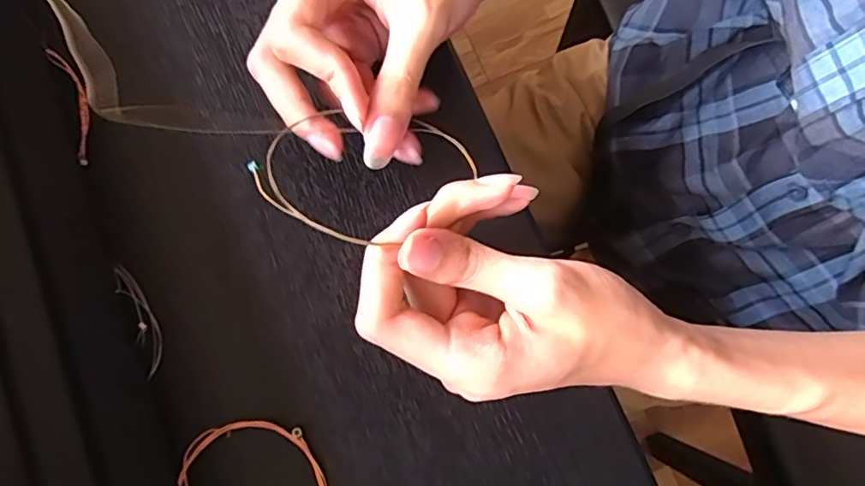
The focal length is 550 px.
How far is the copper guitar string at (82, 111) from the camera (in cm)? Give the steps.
Opposite edges: (50, 48), (86, 166)
True size ≈ 5.9 cm
Size in pixels = √((86 − 50)² + (166 − 48)²) = 123 px
Distance from the camera = focal length × true size ÷ size in pixels = 550 × 5.9 ÷ 123 = 26.4 cm
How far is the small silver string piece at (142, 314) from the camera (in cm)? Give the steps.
Opposite edges: (116, 263), (157, 371)
True size ≈ 5.1 cm
Size in pixels = √((157 − 116)² + (371 − 263)²) = 116 px
Distance from the camera = focal length × true size ÷ size in pixels = 550 × 5.1 ÷ 116 = 24.2 cm
